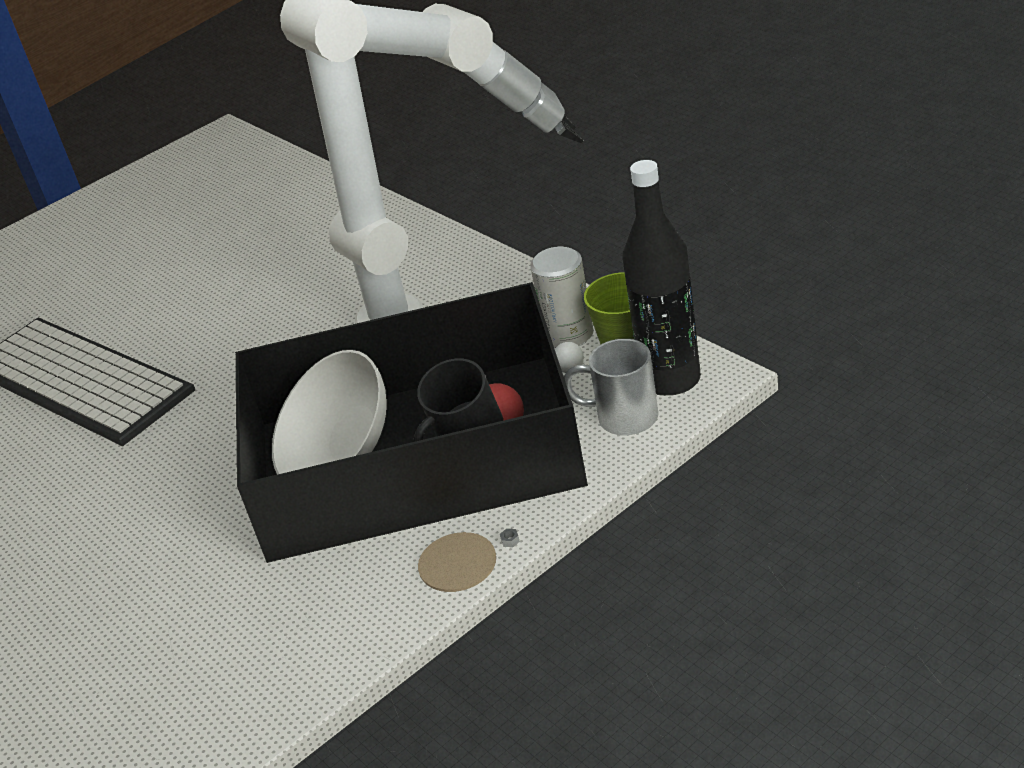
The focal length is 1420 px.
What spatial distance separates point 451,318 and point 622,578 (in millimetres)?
981

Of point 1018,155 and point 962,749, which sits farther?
point 1018,155

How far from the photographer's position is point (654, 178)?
1584 millimetres

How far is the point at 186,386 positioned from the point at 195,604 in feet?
1.33

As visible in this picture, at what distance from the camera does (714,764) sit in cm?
226.0

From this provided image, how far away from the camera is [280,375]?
1.79 meters

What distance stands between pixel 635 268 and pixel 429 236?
56.8cm

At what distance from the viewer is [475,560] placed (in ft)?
5.14

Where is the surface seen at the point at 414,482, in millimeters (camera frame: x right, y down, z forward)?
(-110, 111, 1592)

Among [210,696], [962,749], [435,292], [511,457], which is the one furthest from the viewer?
[962,749]

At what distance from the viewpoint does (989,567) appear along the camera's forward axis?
2.48 m

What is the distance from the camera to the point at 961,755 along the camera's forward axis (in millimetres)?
2196

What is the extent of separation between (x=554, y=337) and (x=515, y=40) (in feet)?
9.45

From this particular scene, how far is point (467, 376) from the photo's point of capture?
5.428 ft

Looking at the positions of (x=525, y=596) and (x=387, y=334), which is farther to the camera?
(x=525, y=596)

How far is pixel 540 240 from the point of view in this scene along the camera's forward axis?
11.705 ft

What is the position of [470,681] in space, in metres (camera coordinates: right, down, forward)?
(-0.073, 0.520, 2.479)
